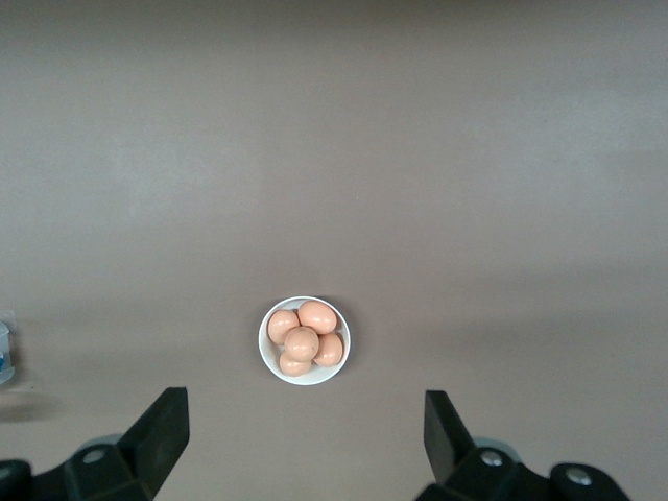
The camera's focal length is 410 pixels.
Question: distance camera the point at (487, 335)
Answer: I'd say 559 mm.

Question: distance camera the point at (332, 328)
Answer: I'd say 512 mm.

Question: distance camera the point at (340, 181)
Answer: I'd say 540 mm.

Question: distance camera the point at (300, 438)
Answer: I'd say 585 mm.

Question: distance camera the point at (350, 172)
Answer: I'd say 539 mm.

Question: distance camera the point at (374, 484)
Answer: I'd say 589 mm.

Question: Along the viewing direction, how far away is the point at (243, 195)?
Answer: Its depth is about 546 mm.

